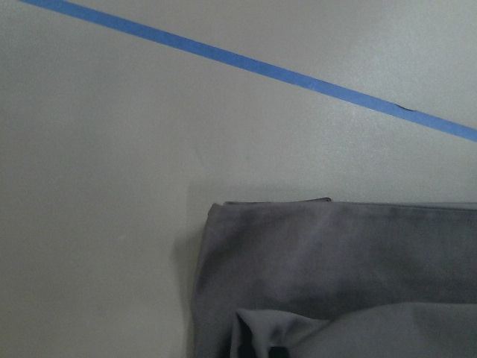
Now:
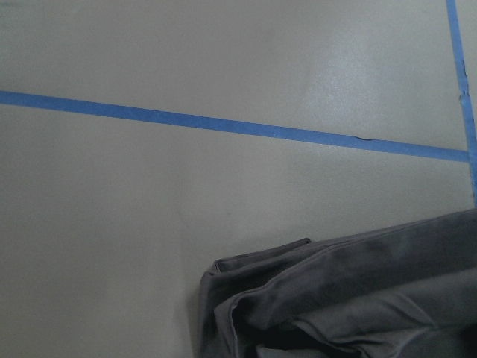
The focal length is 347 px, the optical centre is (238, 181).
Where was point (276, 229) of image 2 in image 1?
[296, 183]
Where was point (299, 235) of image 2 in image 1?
[319, 193]
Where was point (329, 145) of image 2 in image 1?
[367, 108]
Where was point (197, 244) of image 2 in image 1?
[209, 182]
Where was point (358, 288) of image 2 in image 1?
[375, 259]
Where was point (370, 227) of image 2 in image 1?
[398, 200]
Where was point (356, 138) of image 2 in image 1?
[397, 106]
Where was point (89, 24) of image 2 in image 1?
out of view
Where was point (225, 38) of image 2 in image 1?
out of view
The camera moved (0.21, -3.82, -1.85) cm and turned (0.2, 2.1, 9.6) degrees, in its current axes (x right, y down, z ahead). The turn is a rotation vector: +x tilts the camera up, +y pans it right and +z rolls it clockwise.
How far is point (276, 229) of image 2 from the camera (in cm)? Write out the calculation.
Match in image 1: (296, 183)
Lens distortion: small
Without the rotation = (296, 183) rotated by (-0.2, -2.1, -9.6) degrees = (283, 176)
Shift in y = 176 - 229 = -53 px
Pixels from centre = 176 - 181 = -5 px
Depth = (focal length * move down - pixels from centre * move ahead) / shift = (347 * (-3.82) - (-5) * (-1.85)) / (-53) = (-1325.54 - 9.25) / (-53) = -1334.79 / (-53) = 25.2 cm
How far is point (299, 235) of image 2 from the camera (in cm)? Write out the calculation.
Match in image 1: (319, 193)
Lens distortion: small
Without the rotation = (319, 193) rotated by (-0.2, -2.1, -9.6) degrees = (307, 182)
Shift in y = 182 - 235 = -53 px
Pixels from centre = 182 - 181 = 1 px
Depth = (focal length * move down - pixels from centre * move ahead) / shift = (347 * (-3.82) - 1 * (-1.85)) / (-53) = (-1325.54 - (-1.85)) / (-53) = -1323.69 / (-53) = 25.0 cm
